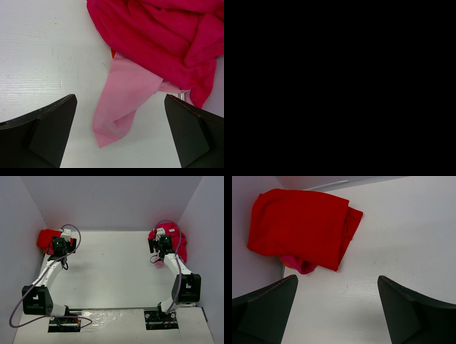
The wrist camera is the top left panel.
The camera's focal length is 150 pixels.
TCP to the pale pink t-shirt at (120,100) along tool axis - 6 cm
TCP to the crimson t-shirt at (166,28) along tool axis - 16 cm
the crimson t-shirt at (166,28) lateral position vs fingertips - right 8 cm
